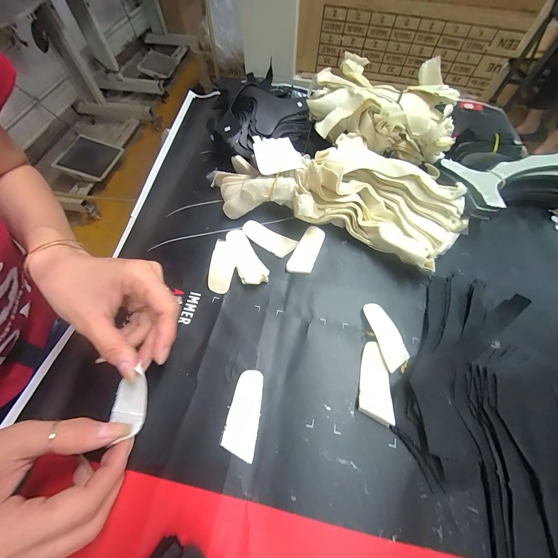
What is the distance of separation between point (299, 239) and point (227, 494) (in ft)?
0.832

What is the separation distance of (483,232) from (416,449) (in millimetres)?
268

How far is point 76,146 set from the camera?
130.9 cm

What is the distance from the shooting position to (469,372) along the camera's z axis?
0.778ft

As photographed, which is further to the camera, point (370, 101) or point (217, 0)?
point (217, 0)

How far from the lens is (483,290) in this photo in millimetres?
283

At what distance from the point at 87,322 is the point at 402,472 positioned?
0.275 metres

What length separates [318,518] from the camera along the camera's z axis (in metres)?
0.192

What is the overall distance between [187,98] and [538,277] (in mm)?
672

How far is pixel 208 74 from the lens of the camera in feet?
4.006

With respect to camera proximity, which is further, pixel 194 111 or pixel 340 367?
pixel 194 111

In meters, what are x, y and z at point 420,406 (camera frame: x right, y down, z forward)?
(0.119, 0.107, 0.213)

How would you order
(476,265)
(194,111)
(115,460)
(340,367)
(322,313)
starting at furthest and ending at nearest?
1. (194,111)
2. (476,265)
3. (322,313)
4. (340,367)
5. (115,460)

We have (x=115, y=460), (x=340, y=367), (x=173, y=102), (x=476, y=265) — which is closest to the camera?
(x=115, y=460)

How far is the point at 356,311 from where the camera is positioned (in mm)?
273

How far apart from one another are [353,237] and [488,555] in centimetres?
29.0

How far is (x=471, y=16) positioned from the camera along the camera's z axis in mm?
391

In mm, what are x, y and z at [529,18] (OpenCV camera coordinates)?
(363, -378, 366)

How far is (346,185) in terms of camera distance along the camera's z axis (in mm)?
323

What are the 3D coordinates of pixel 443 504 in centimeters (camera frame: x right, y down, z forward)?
(12.9, 17.7, 19.8)

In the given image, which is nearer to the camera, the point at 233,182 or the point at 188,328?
the point at 188,328

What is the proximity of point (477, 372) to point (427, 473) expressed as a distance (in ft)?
0.331

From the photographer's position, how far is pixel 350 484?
20.1 cm
